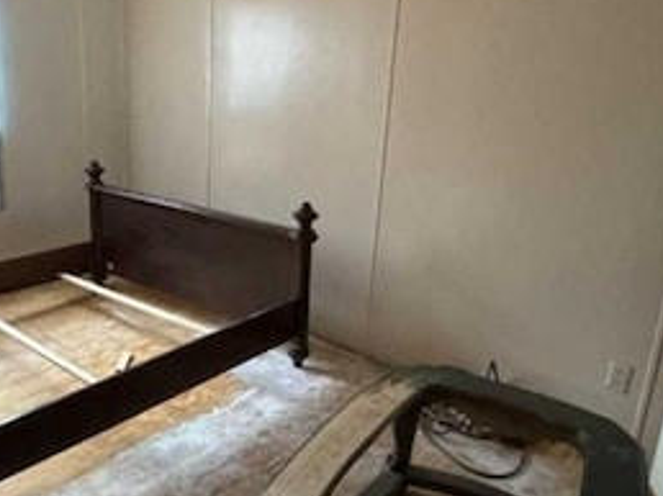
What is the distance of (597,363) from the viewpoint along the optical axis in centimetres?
261

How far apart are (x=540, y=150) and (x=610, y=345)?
0.76 meters

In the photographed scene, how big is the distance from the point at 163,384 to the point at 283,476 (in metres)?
0.82

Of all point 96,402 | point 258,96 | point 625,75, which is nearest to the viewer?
point 96,402

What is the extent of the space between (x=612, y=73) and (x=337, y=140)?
1186 mm

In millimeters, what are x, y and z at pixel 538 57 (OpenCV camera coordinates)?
(714, -708, 2495)

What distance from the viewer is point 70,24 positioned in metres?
3.68

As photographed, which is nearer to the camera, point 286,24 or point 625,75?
point 625,75

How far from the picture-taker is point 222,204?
147 inches

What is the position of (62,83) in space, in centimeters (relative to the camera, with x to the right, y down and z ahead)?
(-175, -106, 373)

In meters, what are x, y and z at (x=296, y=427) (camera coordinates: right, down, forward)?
(-0.18, 0.72, 2.58)

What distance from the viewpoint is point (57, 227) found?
3.95 metres

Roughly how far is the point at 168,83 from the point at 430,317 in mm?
2167

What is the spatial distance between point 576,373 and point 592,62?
1.15m

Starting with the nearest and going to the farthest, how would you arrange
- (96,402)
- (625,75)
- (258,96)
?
(96,402) → (625,75) → (258,96)

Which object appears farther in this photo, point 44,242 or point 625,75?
point 44,242

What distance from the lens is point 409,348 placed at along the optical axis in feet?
10.1

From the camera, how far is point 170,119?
12.7ft

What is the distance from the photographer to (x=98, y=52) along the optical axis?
388 centimetres

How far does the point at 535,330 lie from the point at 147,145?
266 centimetres

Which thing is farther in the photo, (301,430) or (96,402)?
(301,430)

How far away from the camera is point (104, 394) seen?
1.98 m

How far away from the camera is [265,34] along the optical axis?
3.26 meters
